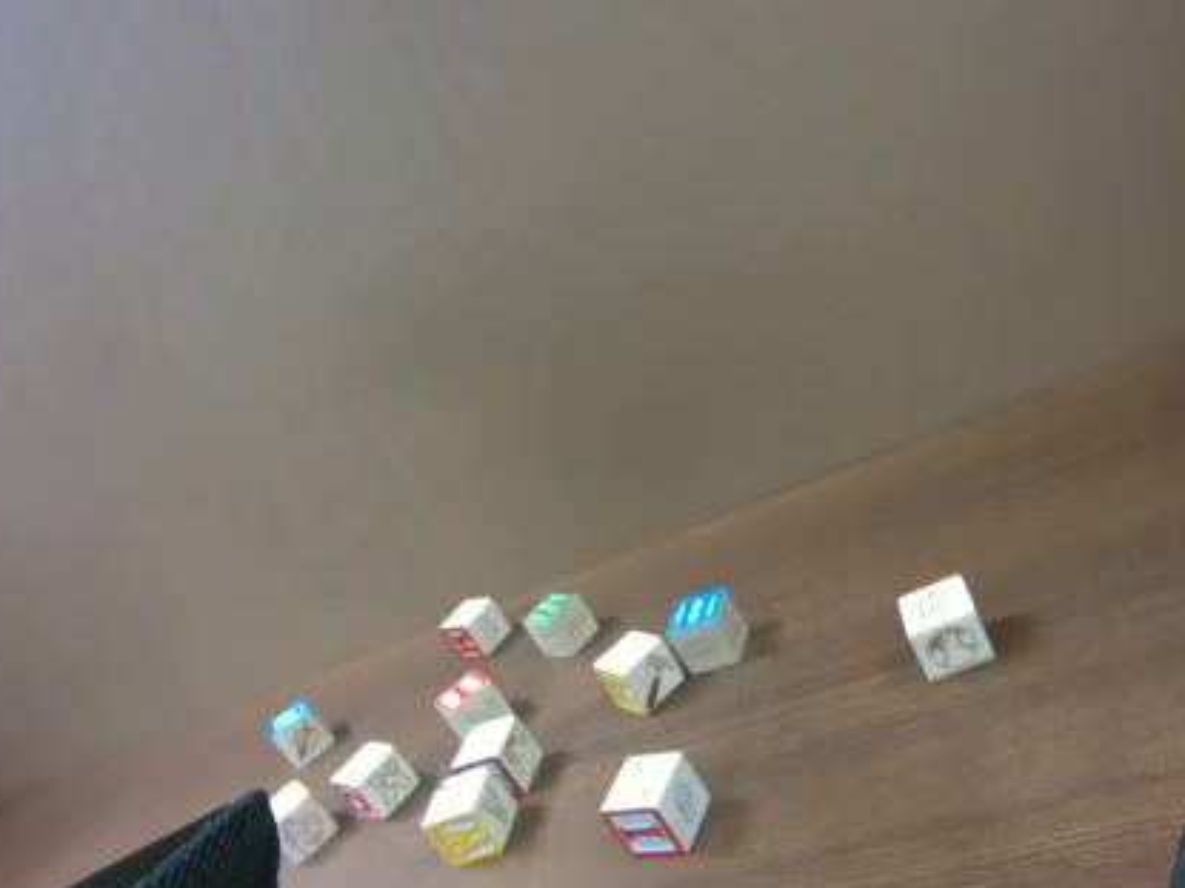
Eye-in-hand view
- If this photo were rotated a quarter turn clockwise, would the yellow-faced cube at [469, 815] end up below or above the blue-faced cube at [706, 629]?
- Above
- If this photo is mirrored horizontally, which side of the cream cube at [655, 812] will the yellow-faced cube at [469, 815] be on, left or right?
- Right
